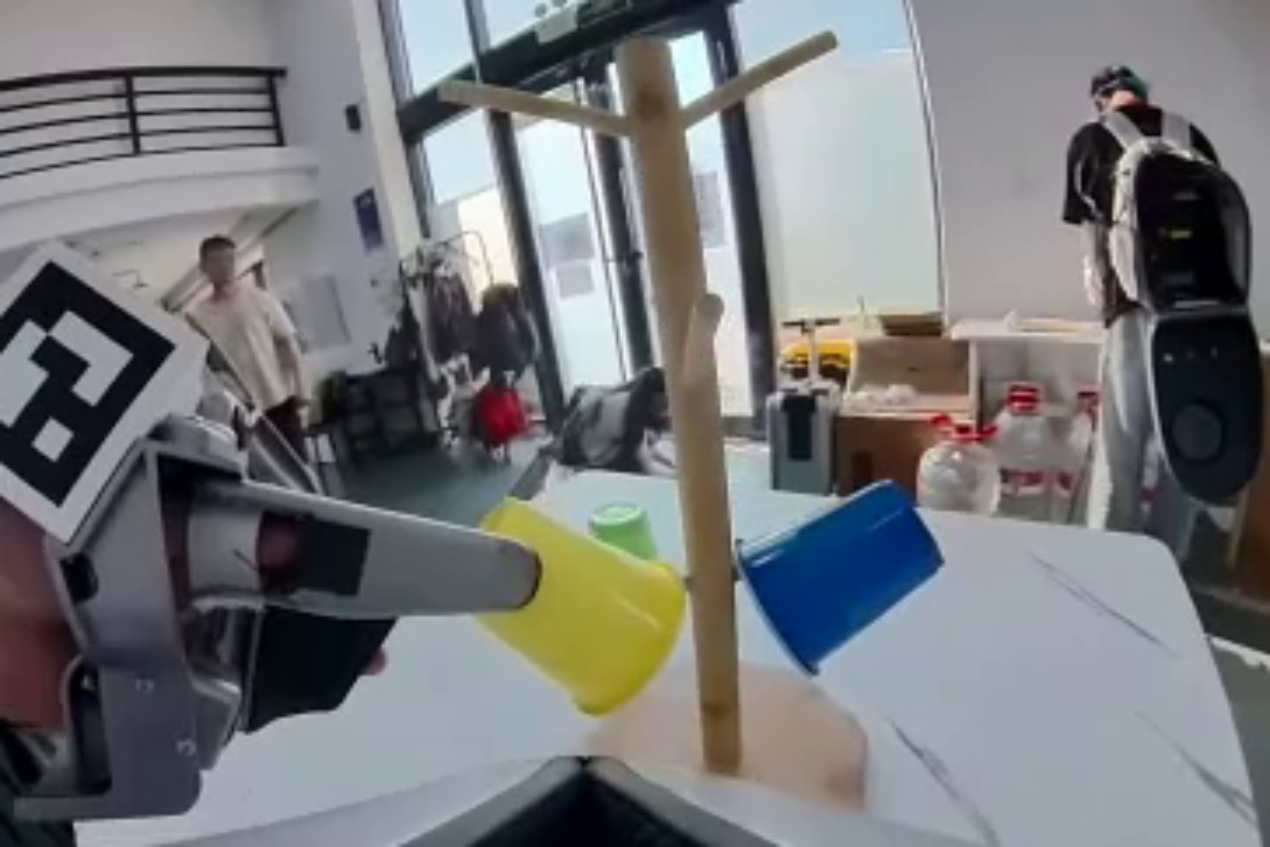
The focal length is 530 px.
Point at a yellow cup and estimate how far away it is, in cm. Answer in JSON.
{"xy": [589, 603], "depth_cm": 18.8}
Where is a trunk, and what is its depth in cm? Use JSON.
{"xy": [683, 393], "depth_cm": 19.9}
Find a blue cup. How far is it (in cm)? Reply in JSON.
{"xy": [841, 575], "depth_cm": 20.7}
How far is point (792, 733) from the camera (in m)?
0.28
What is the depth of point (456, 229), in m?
3.72
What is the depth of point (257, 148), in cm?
347.2
